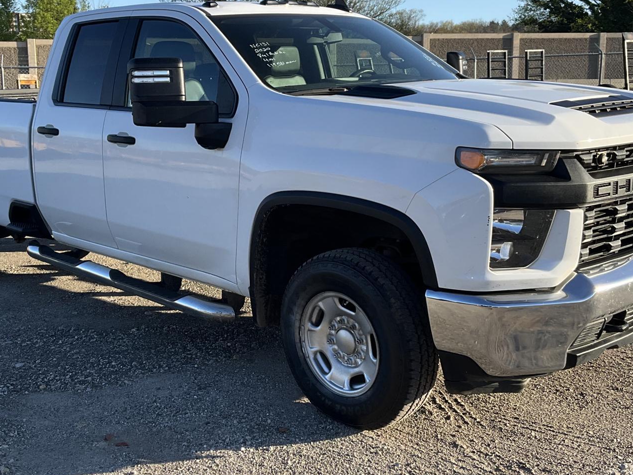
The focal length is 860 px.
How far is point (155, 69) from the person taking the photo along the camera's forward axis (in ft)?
13.5

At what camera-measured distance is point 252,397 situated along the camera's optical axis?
459 cm

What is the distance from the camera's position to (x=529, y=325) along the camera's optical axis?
11.6 ft

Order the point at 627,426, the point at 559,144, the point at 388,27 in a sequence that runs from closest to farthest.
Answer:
the point at 559,144 → the point at 627,426 → the point at 388,27

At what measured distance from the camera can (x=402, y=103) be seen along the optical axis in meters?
3.97

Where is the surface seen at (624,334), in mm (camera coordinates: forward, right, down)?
(3881, 1370, 431)

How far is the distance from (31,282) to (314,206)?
3.84m

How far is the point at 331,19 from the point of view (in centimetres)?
537

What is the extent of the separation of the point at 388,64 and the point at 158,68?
1596mm

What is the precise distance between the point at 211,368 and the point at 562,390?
197 centimetres

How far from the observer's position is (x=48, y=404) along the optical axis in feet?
14.8

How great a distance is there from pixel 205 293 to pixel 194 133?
2281mm

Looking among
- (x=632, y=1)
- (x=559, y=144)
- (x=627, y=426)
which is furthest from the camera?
(x=632, y=1)

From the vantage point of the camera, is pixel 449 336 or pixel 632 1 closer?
pixel 449 336

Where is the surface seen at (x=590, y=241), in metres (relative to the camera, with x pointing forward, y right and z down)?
(3.72, 1.17, 0.01)

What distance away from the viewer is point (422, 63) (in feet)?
17.5

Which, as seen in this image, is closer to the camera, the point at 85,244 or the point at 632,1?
the point at 85,244

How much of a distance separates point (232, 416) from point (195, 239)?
1009mm

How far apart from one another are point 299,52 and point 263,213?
111 cm

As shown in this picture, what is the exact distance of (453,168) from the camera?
3.54 meters

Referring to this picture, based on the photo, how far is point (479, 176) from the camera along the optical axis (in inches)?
138

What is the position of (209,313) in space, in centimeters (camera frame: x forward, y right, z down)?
(465, -58, 41)

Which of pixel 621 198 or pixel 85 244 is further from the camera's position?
pixel 85 244
